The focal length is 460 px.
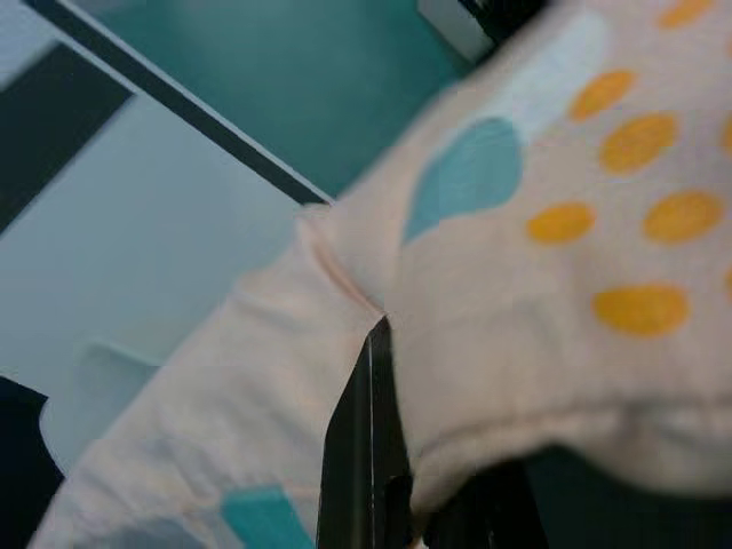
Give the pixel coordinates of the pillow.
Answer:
(538,251)

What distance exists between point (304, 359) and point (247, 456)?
0.105 feet

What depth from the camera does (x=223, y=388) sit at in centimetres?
14.6

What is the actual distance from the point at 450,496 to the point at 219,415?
9.7cm

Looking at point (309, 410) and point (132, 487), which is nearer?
point (309, 410)

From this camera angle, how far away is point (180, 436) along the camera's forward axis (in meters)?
0.150

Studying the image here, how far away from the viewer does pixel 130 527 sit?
0.496 ft

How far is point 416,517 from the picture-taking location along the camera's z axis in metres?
0.068

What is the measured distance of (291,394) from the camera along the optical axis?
0.424 feet

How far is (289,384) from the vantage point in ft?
0.430

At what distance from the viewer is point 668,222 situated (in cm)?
6.6

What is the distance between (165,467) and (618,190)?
152mm

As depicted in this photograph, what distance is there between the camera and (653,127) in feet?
0.247

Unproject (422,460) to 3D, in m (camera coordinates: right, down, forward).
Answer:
(0.009, 0.030, 0.072)

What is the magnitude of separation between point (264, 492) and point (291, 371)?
0.033 meters

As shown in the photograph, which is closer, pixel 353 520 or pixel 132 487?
pixel 353 520

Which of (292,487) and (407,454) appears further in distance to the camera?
(292,487)

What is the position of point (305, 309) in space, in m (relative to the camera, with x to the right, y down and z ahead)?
(-0.018, 0.013, 0.142)
